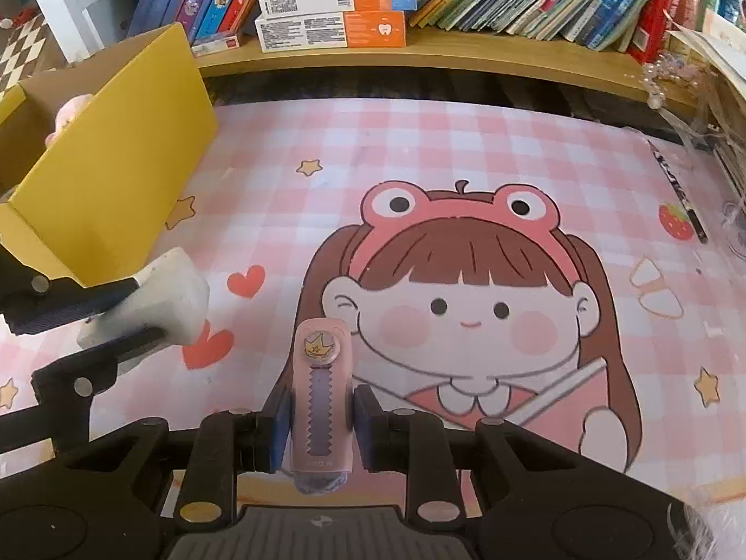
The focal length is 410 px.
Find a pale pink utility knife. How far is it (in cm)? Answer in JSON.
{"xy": [321, 435], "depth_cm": 13.3}
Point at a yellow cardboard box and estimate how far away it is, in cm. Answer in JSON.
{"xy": [86, 212], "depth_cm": 21.3}
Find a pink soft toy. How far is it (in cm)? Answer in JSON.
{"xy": [68, 111], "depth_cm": 22.8}
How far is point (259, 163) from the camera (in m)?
0.319
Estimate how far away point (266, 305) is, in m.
0.244
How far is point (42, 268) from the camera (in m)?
0.210
